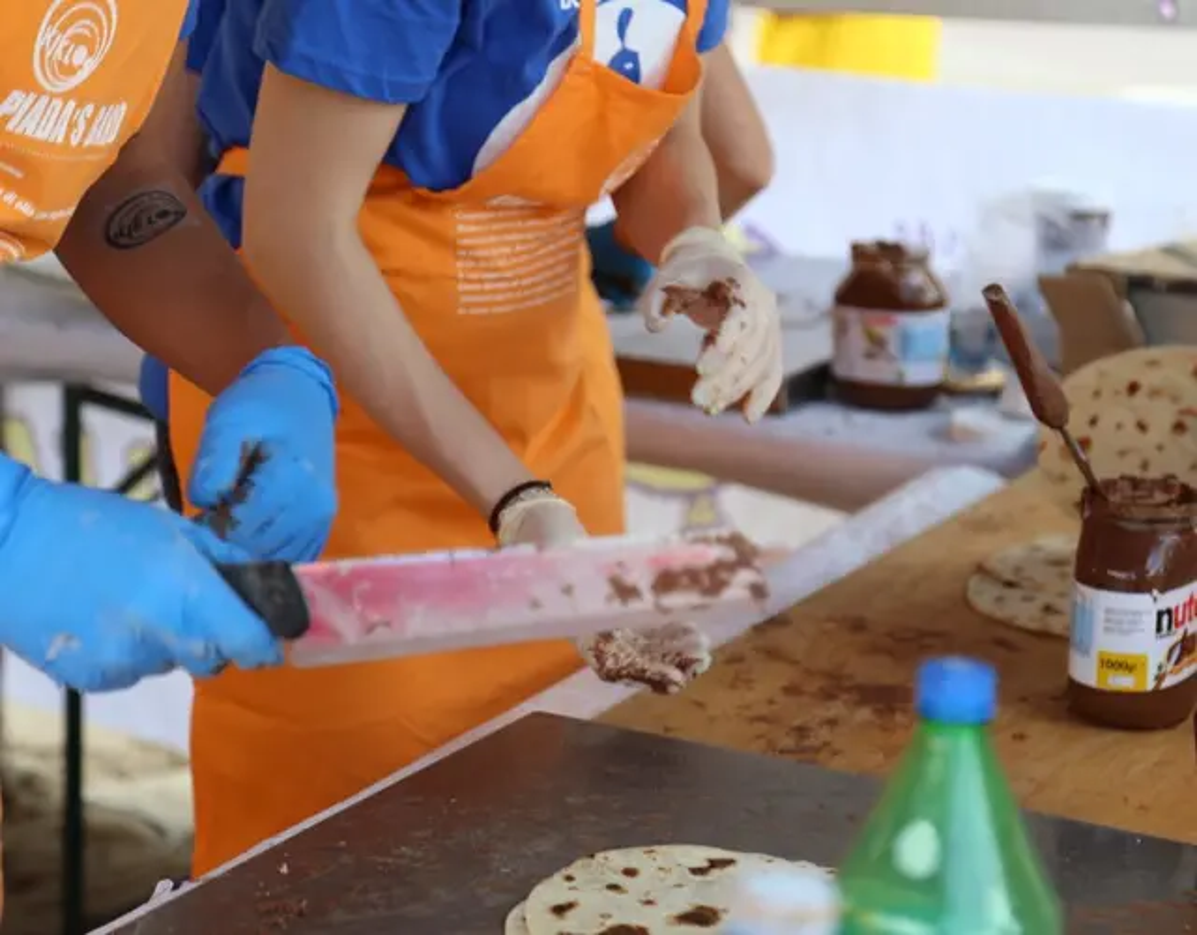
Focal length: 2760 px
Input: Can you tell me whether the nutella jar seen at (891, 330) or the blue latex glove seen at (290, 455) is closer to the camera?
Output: the blue latex glove
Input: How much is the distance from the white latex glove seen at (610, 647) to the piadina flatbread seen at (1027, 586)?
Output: roughly 0.45 metres
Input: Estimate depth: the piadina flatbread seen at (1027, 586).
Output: roughly 2.31 metres
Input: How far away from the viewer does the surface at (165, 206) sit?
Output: roughly 2.12 metres
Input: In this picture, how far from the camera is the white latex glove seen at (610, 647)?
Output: roughly 2.03 metres
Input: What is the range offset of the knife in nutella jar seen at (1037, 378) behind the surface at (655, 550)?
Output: roughly 0.36 metres
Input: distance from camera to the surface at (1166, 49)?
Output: roughly 3.97 metres
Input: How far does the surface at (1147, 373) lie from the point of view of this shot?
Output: roughly 2.28 metres
